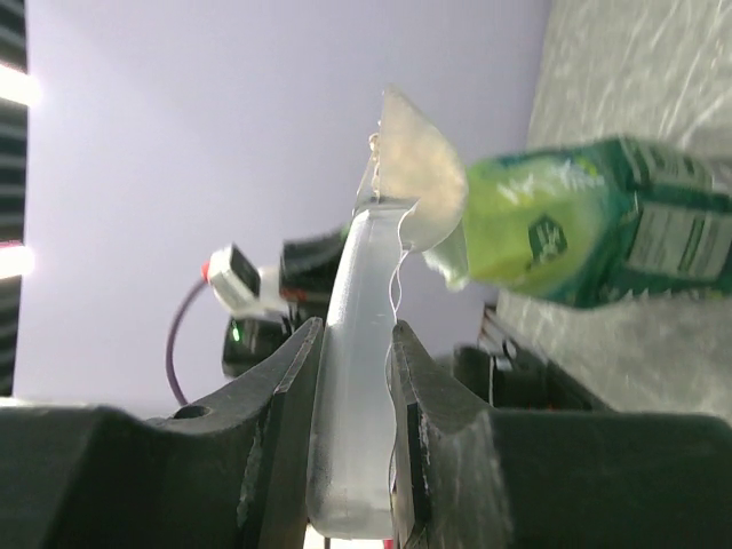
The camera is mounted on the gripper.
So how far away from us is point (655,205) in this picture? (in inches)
That's 11.5 in.
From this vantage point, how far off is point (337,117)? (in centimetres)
Depth: 79.3 cm.
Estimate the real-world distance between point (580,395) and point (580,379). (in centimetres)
Best guess: 2.2 cm.
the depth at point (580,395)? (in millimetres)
Depth: 496 mm.
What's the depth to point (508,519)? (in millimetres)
Estimated at 31 mm.
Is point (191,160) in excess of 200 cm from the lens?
Nope
